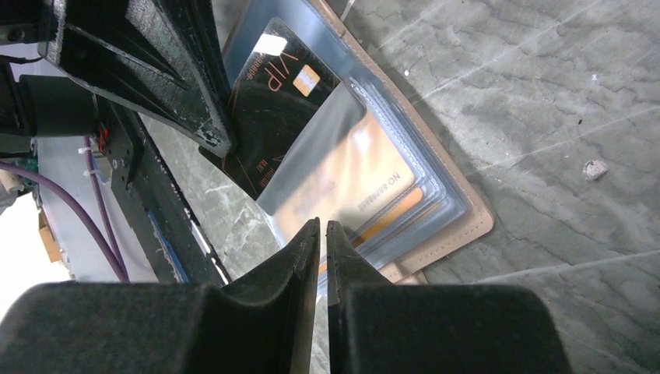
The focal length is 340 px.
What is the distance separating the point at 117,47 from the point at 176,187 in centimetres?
18.0

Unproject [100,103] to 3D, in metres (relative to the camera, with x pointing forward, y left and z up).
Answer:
(0.351, 0.248, 0.086)

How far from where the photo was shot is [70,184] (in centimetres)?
55.7

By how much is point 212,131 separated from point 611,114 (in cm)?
15.5

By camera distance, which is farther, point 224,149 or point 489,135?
point 224,149

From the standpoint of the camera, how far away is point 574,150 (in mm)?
107

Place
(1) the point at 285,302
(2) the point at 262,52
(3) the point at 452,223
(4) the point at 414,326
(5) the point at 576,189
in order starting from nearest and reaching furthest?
(4) the point at 414,326
(1) the point at 285,302
(5) the point at 576,189
(3) the point at 452,223
(2) the point at 262,52

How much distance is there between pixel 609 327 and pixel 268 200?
148 millimetres

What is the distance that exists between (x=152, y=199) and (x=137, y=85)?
0.21m

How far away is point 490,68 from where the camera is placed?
0.390ft

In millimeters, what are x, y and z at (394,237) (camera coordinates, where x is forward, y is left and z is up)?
(137, -24, -21)

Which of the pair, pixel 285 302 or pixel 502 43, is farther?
pixel 502 43

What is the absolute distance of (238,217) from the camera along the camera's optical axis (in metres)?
0.24

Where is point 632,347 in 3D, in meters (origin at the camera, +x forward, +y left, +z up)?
(0.106, -0.094, -0.051)

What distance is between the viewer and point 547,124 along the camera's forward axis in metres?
0.11

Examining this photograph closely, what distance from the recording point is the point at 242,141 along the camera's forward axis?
169 mm

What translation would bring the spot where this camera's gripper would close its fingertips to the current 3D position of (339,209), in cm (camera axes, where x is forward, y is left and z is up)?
(0.0, -0.7, 0.8)

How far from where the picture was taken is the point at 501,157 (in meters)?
0.12

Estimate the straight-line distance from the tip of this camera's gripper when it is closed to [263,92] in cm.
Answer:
6.8

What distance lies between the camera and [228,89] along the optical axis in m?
0.16

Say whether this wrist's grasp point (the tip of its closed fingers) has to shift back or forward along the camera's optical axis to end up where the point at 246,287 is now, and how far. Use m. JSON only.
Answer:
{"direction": "back", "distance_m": 0.073}

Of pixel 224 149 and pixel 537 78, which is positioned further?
pixel 224 149

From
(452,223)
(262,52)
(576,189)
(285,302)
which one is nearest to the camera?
(285,302)

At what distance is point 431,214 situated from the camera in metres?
0.13

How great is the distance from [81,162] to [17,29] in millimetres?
437

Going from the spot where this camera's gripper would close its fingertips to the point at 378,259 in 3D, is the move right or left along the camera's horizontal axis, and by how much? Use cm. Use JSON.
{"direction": "right", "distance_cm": 2.4}
